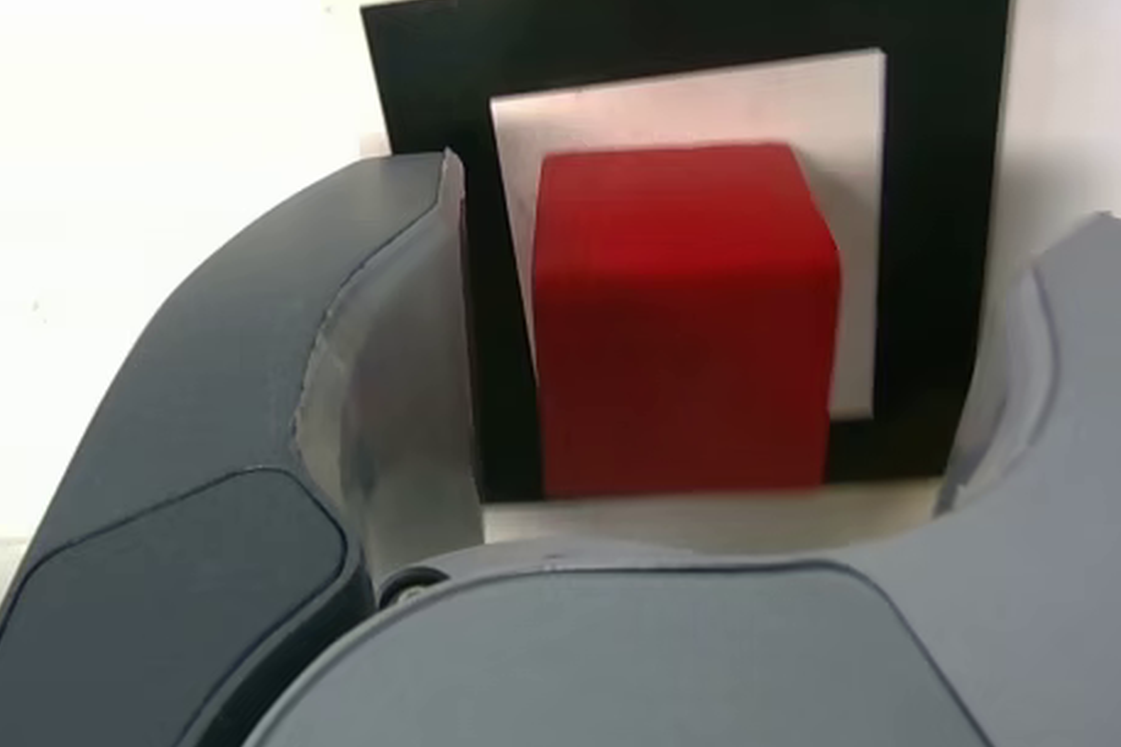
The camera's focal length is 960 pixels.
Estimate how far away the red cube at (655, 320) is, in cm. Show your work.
True span: about 3.9 cm
Edge pixels: (534, 326), (835, 312)
Span in the image = sqrt((835 - 534)^2 + (326 - 312)^2) = 301 px
Depth = focal length * true span / span in the image = 960 * 3.9 / 301 = 12.4 cm
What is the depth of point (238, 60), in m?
0.158
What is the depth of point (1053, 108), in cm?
14.7
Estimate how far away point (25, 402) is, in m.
0.200
